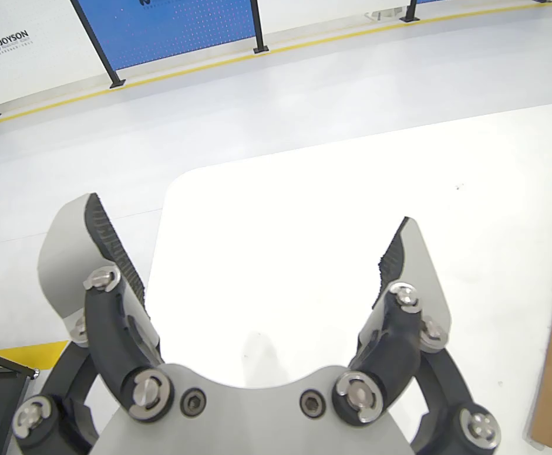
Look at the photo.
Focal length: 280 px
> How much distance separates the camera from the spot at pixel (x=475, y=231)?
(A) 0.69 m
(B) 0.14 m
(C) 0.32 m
C
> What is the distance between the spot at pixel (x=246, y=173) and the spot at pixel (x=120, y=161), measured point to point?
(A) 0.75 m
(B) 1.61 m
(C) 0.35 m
B
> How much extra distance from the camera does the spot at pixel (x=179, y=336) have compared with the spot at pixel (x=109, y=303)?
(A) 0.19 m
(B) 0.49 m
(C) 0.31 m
A
